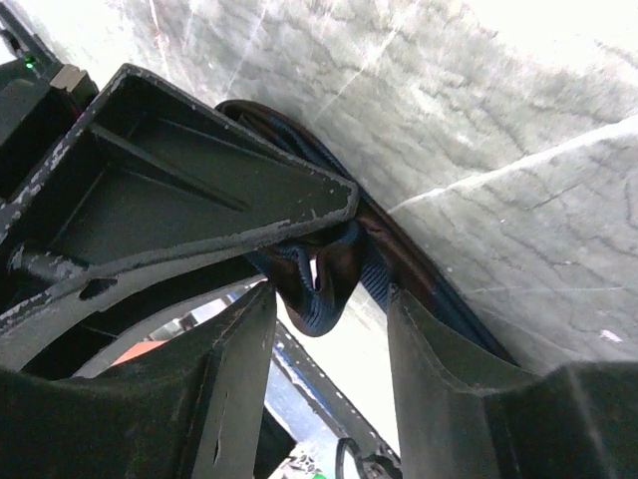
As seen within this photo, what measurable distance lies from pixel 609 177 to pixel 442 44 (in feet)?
0.145

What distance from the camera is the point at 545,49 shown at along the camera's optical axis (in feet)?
0.248

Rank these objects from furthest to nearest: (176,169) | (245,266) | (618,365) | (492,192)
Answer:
1. (245,266)
2. (176,169)
3. (492,192)
4. (618,365)

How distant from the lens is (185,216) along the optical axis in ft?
0.439

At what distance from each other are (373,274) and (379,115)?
0.202ft

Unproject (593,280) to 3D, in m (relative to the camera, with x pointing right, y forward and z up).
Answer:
(0.064, 0.096, -0.010)

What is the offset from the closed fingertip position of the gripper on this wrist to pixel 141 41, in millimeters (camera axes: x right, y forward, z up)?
(-98, 83, 122)

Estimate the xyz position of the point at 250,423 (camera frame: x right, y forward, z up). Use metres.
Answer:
(-0.016, 0.104, -0.044)

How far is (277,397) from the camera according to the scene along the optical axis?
24.12 inches

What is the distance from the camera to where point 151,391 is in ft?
0.186

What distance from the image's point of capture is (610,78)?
7.0cm

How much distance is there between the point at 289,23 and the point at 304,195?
0.052m

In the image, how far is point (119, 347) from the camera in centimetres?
15.7

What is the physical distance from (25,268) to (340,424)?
12.65 inches

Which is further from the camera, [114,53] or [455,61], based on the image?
[114,53]

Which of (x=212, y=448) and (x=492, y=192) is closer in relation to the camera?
(x=212, y=448)

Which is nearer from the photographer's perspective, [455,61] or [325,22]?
[455,61]

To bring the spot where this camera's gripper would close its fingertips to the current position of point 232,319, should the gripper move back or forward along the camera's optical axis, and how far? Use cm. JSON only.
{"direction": "back", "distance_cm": 4.3}

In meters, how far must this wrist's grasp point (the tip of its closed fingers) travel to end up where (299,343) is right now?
0.212

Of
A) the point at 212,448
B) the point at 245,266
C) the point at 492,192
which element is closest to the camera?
the point at 212,448

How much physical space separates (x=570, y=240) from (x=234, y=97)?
5.63 inches

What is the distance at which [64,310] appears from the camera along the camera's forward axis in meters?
0.115

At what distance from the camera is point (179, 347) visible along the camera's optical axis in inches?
3.53

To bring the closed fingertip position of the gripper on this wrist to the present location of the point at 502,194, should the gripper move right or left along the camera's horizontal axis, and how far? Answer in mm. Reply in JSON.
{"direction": "right", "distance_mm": 41}

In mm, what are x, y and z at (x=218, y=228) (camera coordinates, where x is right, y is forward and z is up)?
(-30, 134, 4)

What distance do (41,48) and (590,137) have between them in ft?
1.784

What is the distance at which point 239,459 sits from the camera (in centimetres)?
9.4
